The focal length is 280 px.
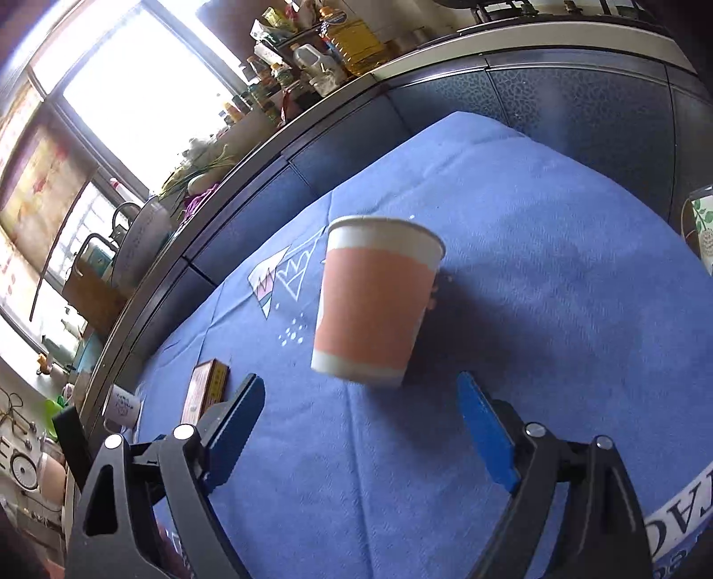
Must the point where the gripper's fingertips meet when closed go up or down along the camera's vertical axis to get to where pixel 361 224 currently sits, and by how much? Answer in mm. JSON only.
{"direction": "up", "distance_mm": 76}

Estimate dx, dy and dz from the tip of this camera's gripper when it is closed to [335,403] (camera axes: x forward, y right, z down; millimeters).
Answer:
(51, -18, 33)

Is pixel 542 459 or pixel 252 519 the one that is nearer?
pixel 542 459

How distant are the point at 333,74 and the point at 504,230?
3.172 ft

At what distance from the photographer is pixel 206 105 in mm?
862

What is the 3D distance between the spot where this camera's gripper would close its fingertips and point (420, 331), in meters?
0.058

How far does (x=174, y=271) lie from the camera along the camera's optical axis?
62.6 cm

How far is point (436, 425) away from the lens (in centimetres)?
13.5

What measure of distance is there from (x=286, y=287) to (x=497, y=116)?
572 millimetres

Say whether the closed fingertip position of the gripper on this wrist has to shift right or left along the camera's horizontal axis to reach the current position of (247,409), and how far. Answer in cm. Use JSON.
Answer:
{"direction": "left", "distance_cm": 4.6}

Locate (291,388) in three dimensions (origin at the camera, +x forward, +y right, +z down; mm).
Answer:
(213, -56, 70)

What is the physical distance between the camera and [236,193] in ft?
2.063

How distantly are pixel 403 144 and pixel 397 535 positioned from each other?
41.9 cm

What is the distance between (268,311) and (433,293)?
0.199 metres

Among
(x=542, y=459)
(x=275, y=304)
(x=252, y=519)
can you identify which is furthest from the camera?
(x=275, y=304)

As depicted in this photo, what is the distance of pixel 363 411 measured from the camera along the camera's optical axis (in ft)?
0.541

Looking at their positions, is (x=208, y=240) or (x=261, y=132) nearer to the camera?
(x=208, y=240)

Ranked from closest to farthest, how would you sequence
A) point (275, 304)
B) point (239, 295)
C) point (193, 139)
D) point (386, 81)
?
point (275, 304) → point (239, 295) → point (386, 81) → point (193, 139)

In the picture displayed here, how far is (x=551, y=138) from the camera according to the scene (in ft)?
1.218

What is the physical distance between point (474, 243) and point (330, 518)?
20.4 centimetres

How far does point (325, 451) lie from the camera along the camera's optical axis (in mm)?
163

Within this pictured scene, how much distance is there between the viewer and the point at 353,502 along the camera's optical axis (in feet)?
0.430

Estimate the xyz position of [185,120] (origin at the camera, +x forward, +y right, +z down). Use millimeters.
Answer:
(863, -813, -851)

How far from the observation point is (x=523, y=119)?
391 millimetres

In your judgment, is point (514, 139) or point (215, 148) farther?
point (215, 148)

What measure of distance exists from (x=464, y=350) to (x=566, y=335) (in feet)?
0.197

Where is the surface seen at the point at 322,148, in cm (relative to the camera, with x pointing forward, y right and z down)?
(66.8, -10.4, -43.0)
